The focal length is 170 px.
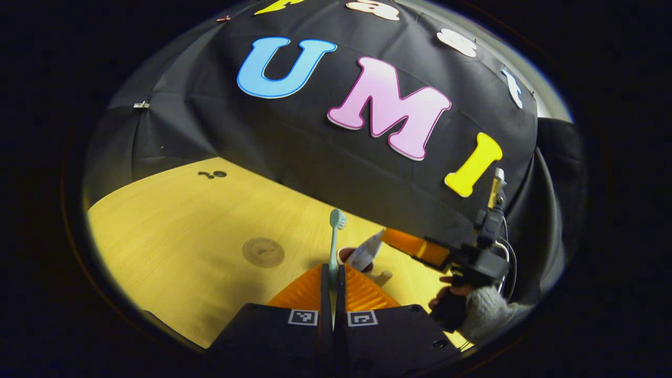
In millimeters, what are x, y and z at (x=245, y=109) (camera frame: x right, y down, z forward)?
(-324, -344, 469)

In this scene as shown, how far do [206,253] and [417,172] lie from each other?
2.174 feet

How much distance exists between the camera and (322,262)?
1.209 ft

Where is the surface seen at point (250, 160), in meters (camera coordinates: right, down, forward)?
(-0.338, -0.148, 0.596)

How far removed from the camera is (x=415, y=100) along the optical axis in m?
0.425

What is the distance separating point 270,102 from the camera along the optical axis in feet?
1.490

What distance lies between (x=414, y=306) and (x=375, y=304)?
22 millimetres

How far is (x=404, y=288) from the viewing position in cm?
36.4

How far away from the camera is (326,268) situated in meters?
0.120

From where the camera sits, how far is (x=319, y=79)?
0.411 metres

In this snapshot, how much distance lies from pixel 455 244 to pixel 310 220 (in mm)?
769

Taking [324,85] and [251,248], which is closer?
[251,248]

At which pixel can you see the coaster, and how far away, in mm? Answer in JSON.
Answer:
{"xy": [263, 252], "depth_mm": 318}

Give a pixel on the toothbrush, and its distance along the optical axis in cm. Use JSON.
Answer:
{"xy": [337, 220], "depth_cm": 18.0}

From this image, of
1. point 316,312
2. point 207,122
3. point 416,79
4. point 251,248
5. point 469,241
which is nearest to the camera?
point 316,312

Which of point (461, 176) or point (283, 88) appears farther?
point (461, 176)

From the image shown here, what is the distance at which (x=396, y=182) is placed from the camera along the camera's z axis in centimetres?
57.5

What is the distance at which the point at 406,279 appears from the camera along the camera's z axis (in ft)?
1.326

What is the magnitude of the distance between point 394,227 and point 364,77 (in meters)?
0.663
